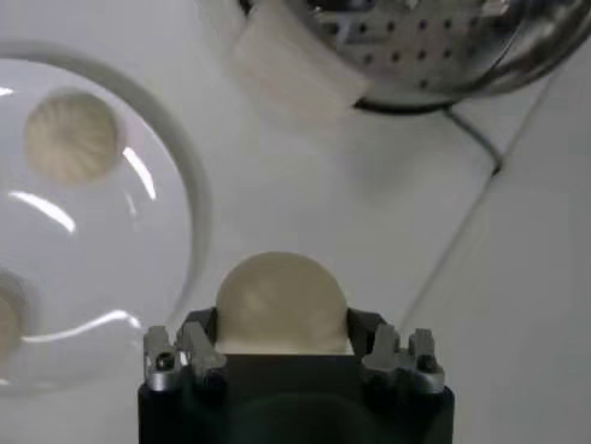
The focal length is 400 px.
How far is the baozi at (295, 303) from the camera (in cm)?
23.7
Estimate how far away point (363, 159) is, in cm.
47.4
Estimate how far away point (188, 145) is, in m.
0.422
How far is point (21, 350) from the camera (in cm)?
40.3
